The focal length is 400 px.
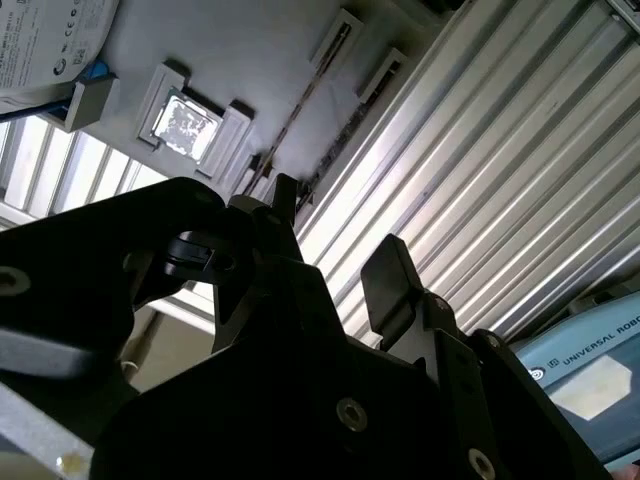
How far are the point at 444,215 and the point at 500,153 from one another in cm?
6.0

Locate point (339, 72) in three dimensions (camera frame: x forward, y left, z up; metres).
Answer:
(0.254, -0.013, 0.107)

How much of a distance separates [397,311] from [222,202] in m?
0.063

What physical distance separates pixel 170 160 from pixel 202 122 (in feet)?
0.138

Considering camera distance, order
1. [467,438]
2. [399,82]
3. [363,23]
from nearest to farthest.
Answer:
[467,438], [363,23], [399,82]

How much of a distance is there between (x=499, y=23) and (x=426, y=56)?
48 mm

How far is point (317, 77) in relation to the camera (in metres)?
0.250

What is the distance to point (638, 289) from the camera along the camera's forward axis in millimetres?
313

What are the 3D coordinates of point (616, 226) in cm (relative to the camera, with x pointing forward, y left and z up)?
(31.6, -24.0, 1.0)

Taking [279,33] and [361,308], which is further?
[361,308]

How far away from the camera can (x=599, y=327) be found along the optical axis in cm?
31.8

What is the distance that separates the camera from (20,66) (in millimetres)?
182

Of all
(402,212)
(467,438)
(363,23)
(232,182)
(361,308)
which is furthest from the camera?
(361,308)

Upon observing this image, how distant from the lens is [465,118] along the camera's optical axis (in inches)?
10.81

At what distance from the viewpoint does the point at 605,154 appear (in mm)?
287

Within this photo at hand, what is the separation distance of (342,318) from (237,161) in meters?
0.171

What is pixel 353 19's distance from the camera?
22.0 cm

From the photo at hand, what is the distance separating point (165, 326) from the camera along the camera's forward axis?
0.381 m

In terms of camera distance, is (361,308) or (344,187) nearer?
(344,187)

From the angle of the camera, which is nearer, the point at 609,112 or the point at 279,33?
the point at 279,33

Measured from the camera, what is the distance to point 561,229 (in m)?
0.317

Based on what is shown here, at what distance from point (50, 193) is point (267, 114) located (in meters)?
0.182

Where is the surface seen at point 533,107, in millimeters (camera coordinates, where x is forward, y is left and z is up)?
(271, -148, 91)
